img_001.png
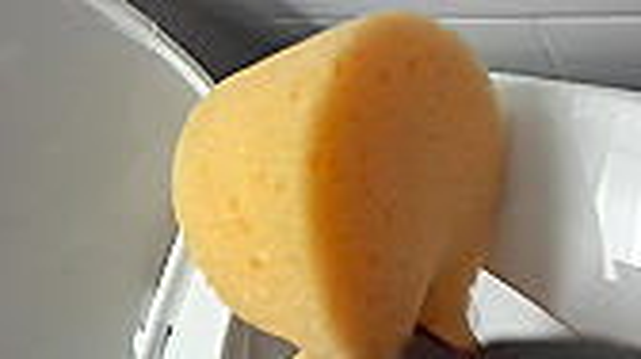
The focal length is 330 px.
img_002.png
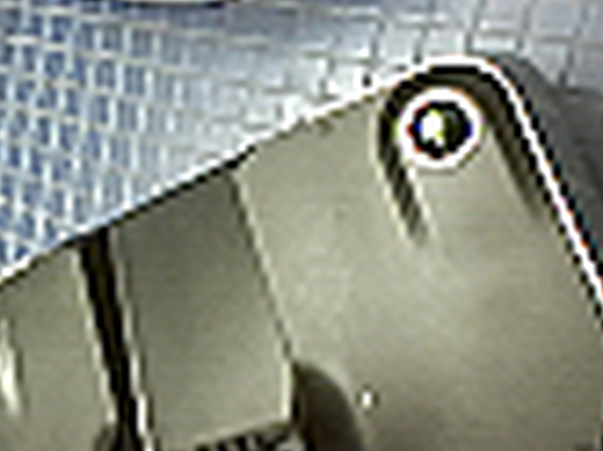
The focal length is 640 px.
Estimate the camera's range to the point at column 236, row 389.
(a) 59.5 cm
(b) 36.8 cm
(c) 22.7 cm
(a) 59.5 cm
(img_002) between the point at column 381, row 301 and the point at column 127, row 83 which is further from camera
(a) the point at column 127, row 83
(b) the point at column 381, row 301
(a) the point at column 127, row 83
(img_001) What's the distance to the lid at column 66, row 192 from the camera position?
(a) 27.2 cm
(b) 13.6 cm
(a) 27.2 cm
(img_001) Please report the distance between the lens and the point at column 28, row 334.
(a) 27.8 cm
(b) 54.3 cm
(a) 27.8 cm
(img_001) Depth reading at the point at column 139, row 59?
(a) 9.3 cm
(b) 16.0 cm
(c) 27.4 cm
(c) 27.4 cm
